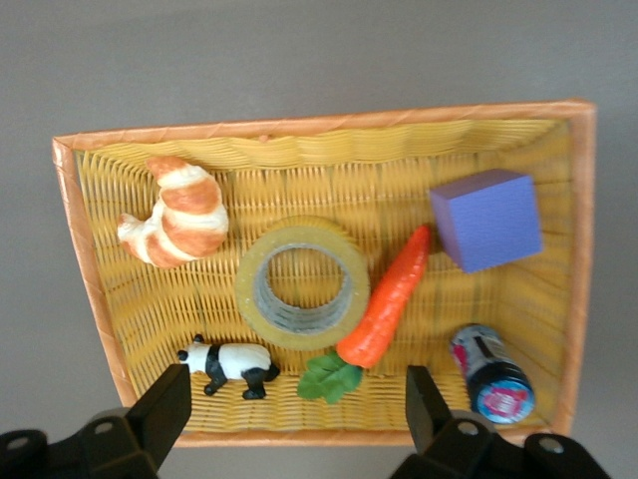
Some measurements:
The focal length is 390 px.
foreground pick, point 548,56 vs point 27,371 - point 548,56
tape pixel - 302,283
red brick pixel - no red brick visible
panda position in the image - 229,361
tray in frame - YES
